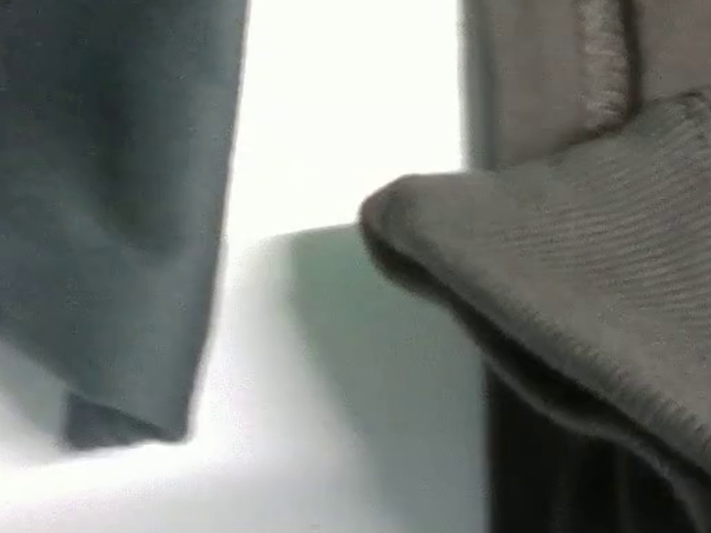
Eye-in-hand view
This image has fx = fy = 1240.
Question: What's the distance from my viewpoint to the point at (76, 261)?
Answer: 15.1 centimetres

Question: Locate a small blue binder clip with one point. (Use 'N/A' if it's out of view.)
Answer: N/A

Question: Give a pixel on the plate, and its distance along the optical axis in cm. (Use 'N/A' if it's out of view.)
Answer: N/A

Question: Can the camera see the ribbed cuff right now? True or false?
Answer: true

Question: please estimate depth for the point at (699, 122)
Answer: 16.3 centimetres

